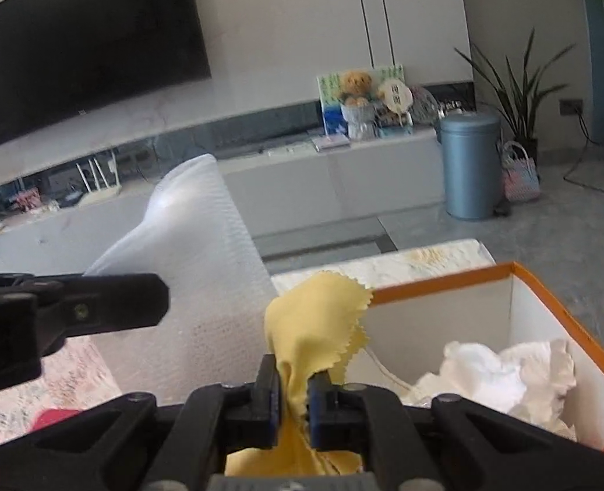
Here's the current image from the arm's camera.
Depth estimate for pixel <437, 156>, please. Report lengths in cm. Close to 169.9 cm.
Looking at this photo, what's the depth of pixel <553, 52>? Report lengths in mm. I'd say 1741 mm.
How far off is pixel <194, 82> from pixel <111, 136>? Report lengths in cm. Around 45.0 cm, point to point.
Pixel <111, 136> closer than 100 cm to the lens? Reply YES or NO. NO.
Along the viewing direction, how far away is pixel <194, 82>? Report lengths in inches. Depth: 68.6 in.
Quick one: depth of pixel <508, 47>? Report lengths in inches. 68.5 in, roughly.
